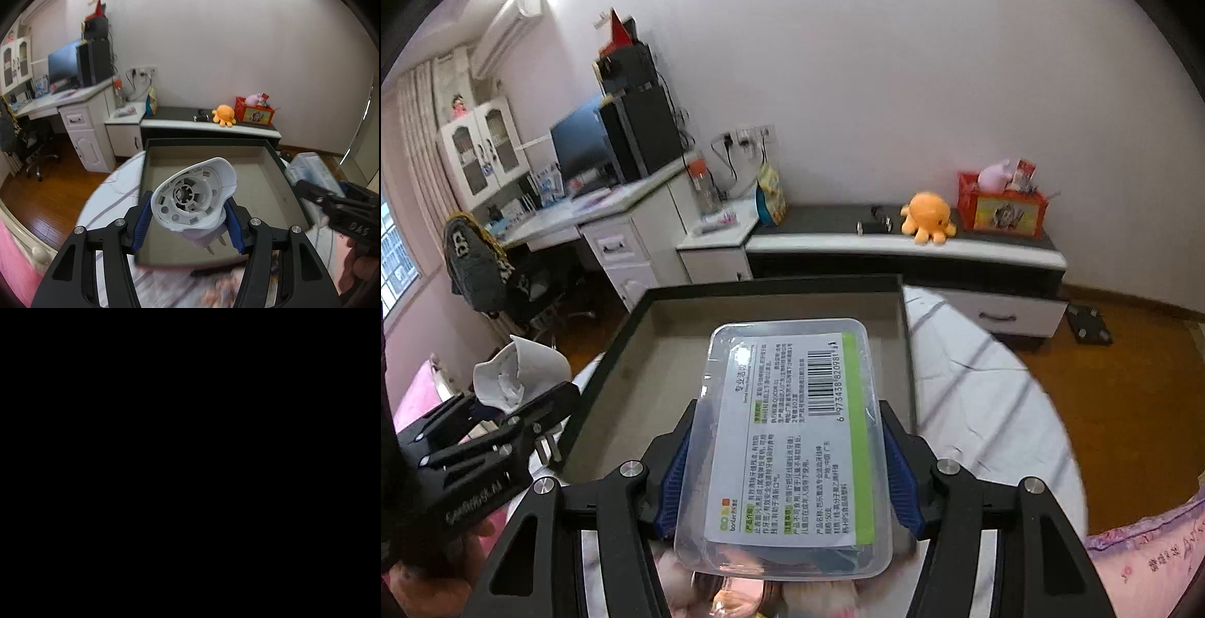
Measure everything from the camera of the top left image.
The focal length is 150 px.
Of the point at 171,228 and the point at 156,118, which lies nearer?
the point at 171,228

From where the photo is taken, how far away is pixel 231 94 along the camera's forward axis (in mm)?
1226

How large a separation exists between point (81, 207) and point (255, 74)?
1.89 meters

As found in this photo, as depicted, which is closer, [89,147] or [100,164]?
[89,147]

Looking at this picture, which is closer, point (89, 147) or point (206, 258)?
point (206, 258)

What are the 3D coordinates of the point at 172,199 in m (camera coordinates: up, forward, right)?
(-0.030, 0.096, -0.009)

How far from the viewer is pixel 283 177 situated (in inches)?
10.05

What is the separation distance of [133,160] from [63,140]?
77.48 inches

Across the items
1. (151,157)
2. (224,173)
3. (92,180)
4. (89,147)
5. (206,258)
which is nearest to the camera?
(224,173)

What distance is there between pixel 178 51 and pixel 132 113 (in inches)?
25.58

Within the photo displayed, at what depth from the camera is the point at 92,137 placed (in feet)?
2.98

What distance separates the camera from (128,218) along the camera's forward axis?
7.8 cm

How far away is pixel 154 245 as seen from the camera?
0.18 m

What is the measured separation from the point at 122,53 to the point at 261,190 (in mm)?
1389

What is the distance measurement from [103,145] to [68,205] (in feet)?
2.01

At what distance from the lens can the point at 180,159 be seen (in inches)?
12.65

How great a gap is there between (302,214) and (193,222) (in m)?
0.23

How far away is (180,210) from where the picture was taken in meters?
0.09

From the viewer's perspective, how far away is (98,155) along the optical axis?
1.03 metres

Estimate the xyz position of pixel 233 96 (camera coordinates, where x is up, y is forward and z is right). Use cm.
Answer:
(55.6, 123.8, 44.1)

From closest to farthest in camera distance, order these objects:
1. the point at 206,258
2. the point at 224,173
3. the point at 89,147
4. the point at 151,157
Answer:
1. the point at 224,173
2. the point at 206,258
3. the point at 151,157
4. the point at 89,147

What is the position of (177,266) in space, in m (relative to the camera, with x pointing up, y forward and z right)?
(-0.123, 0.129, -0.009)

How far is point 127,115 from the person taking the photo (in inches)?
42.17
